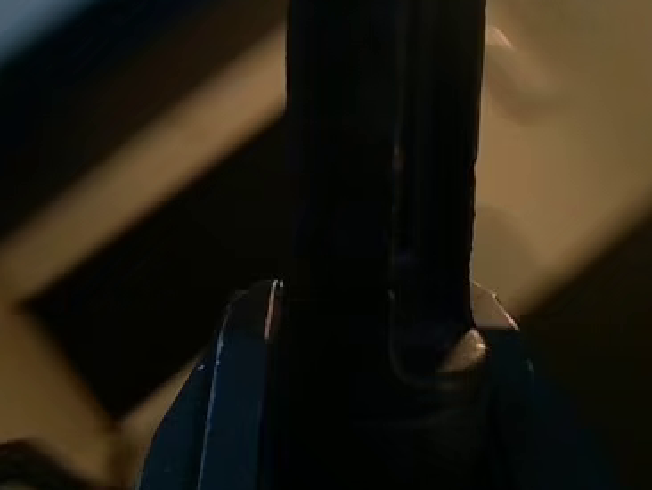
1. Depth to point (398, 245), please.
Roughly 6.9 centimeters from the viewpoint.
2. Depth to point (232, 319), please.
Roughly 8.4 centimeters from the viewpoint.
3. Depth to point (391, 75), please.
Roughly 6.3 centimeters from the viewpoint.
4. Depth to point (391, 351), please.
Roughly 7.1 centimeters from the viewpoint.
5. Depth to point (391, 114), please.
Roughly 6.4 centimeters from the viewpoint.
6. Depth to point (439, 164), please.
Roughly 6.9 centimeters from the viewpoint.
